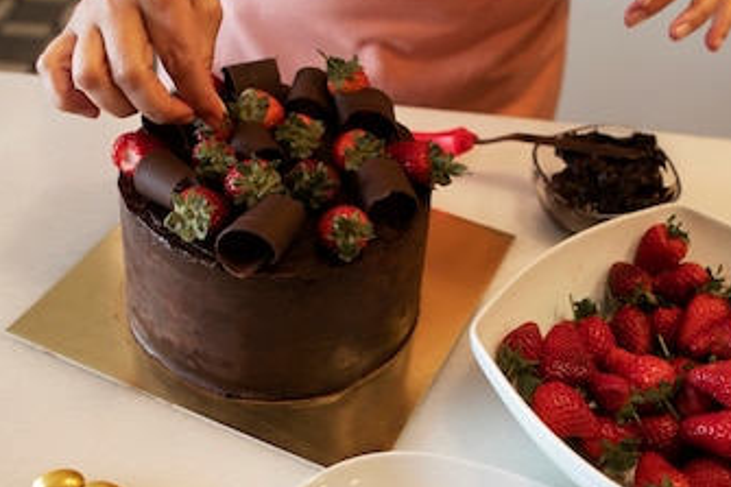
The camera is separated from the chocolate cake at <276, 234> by 65.2 centimetres.
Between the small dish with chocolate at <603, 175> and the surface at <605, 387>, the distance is 19.5 centimetres.
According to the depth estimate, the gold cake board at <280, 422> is 71.2 centimetres from the camera.
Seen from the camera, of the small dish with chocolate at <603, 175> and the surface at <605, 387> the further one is the small dish with chocolate at <603, 175>.
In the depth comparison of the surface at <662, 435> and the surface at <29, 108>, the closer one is the surface at <662, 435>.
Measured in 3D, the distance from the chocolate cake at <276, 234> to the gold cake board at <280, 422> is 11.1 centimetres.
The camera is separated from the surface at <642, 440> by 68.1 centimetres.
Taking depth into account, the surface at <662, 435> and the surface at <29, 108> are 48.1 centimetres apart.
